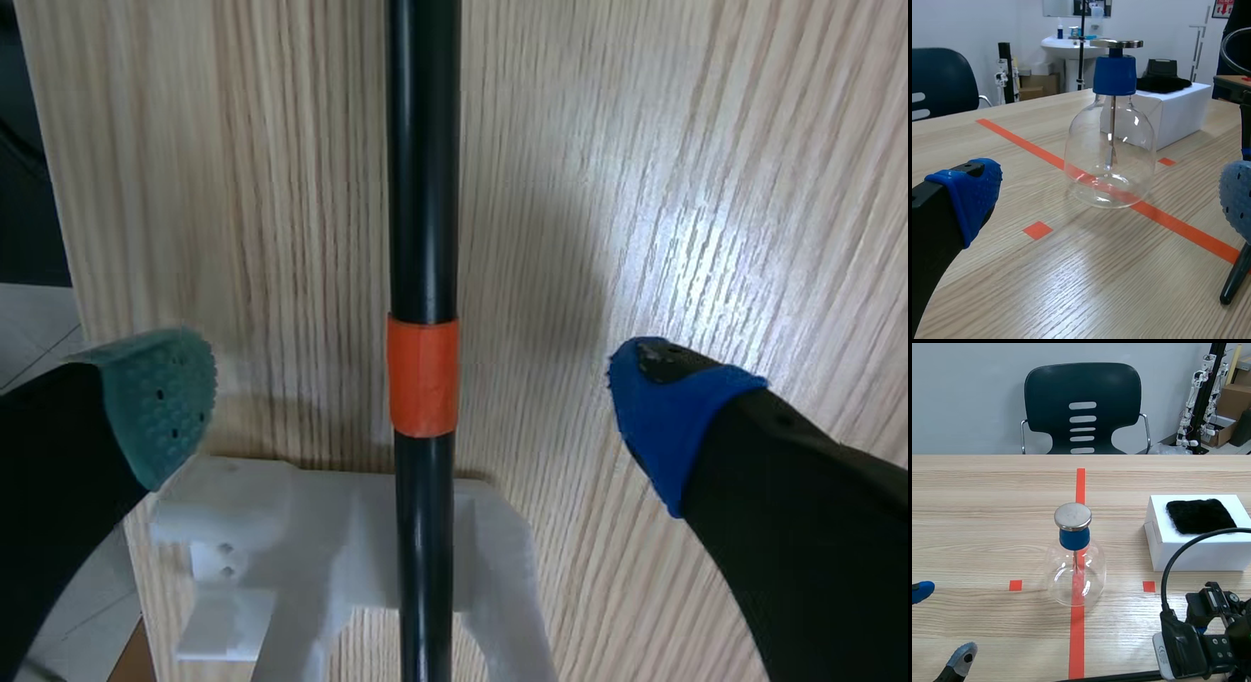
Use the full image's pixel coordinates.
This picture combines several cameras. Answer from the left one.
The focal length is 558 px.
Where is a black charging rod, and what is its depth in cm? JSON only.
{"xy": [422, 170], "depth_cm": 8.8}
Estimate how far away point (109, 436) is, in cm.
9.0
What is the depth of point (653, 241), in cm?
11.8
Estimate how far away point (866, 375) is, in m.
0.133
